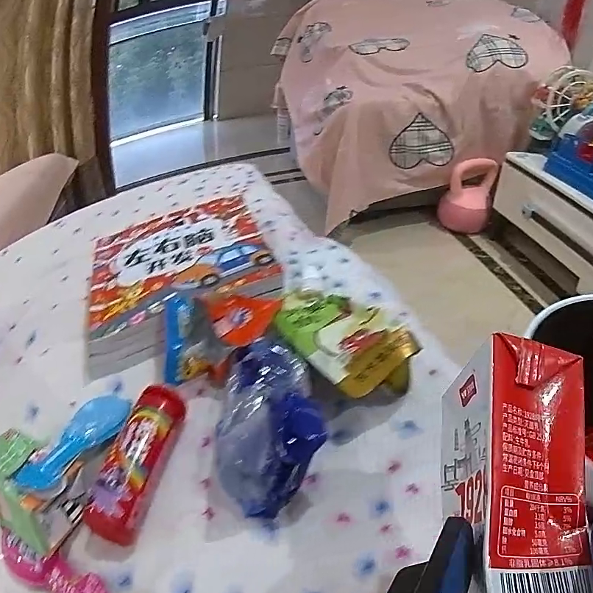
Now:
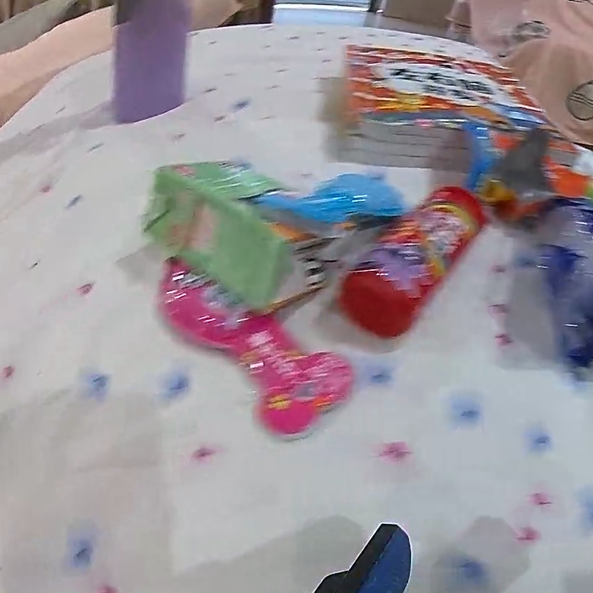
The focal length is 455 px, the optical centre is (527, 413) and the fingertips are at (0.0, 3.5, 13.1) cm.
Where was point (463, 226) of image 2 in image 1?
[152, 428]
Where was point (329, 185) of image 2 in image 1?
[69, 426]
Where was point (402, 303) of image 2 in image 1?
[115, 524]
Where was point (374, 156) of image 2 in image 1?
[115, 363]
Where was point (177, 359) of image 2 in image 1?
out of view
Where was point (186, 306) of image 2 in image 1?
[15, 559]
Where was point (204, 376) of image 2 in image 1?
out of view
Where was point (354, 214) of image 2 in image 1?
[78, 456]
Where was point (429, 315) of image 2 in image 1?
[153, 513]
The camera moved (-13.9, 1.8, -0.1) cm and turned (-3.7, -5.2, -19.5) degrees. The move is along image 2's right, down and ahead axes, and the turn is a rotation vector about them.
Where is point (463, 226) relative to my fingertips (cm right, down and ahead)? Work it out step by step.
In image 1: (152, 428)
Lens distortion: too large to triangulate
Depth by eye ≈ 19.7 cm
Right of the camera ≈ -2.9 cm
Down from the camera ≈ -8.7 cm
From the fingertips = (right, down, depth) - fingertips = (-2.9, -8.7, 19.7) - (0.0, 3.5, 13.1) = (-2.9, -12.2, 6.6) cm
Would closing now pinch that exact spot? no
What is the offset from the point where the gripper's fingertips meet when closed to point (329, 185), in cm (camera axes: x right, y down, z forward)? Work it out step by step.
In image 1: (69, 426)
Lens distortion: too large to triangulate
Depth by eye ≈ 17.8 cm
Right of the camera ≈ -9.2 cm
Down from the camera ≈ -10.7 cm
From the fingertips = (right, down, depth) - fingertips = (-9.2, -10.7, 17.8) - (0.0, 3.5, 13.1) = (-9.2, -14.2, 4.7) cm
Would closing now pinch that exact spot? no
